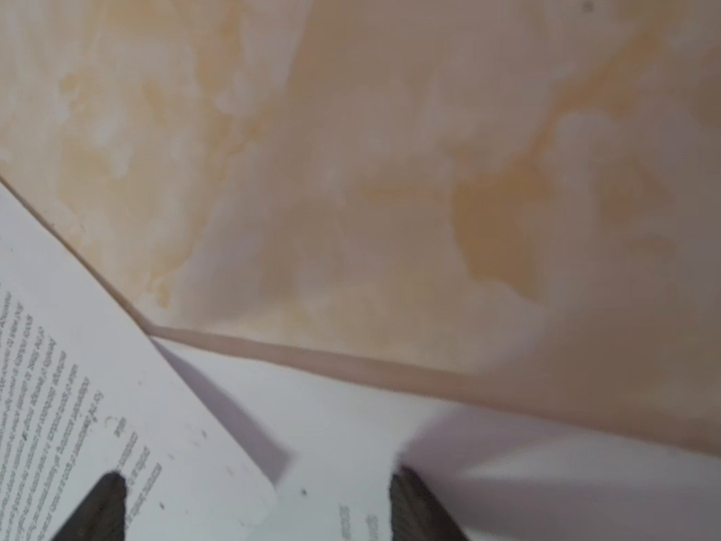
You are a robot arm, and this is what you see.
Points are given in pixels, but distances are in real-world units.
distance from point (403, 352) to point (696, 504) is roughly forty-six millimetres
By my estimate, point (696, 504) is eighty-six millimetres from the camera.
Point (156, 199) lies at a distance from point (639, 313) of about ninety-two millimetres.
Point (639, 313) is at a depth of seventy-nine millimetres.
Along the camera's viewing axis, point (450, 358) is ninety millimetres out.
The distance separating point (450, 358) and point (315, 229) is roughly thirty-three millimetres.
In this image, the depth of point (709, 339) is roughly seventy-eight millimetres.
